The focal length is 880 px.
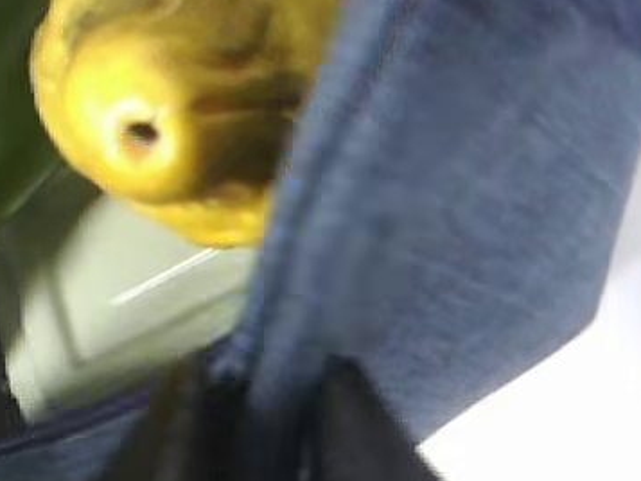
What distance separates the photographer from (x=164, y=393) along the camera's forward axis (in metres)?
0.10

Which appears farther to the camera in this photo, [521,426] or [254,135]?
[521,426]

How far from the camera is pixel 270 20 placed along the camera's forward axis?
120mm

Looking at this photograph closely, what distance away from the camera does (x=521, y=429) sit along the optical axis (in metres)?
0.24

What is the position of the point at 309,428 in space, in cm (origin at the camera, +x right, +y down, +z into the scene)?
(-0.1, 2.3, 10.7)

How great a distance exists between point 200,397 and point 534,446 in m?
0.16

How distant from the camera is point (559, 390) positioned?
238 mm

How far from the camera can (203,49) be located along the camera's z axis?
0.384ft

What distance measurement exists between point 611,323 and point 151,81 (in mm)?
159

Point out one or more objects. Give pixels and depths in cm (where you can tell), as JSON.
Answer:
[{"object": "pear", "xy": [185, 60], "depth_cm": 11.6}, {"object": "box", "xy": [110, 311]}]

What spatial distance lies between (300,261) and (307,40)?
3.6 cm

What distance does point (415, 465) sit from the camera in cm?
9.0

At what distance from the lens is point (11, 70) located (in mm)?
167

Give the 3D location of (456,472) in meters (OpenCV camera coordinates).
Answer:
(0.037, 0.064, 0.247)

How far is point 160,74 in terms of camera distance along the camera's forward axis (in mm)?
115

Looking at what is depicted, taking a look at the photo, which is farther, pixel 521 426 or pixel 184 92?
pixel 521 426
